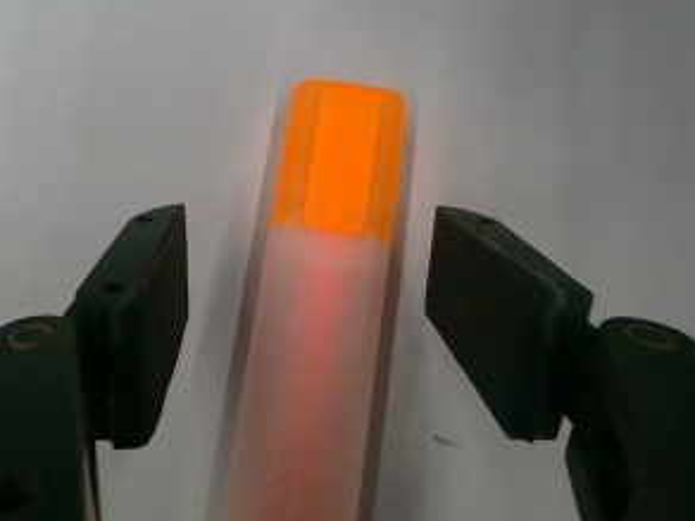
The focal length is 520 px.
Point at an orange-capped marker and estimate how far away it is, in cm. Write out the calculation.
Position in the image: (296, 476)
Endpoints: (258, 300), (379, 316)
Size in pixels = sqrt((379 - 258)**2 + (316 - 300)**2) = 122 px
Real size ~ 2.5 cm
Distance = focal length * real size / size in pixels = 520 * 2.5 / 122 = 10.7 cm
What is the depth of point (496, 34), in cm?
13.5
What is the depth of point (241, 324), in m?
0.117
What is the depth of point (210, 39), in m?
0.135
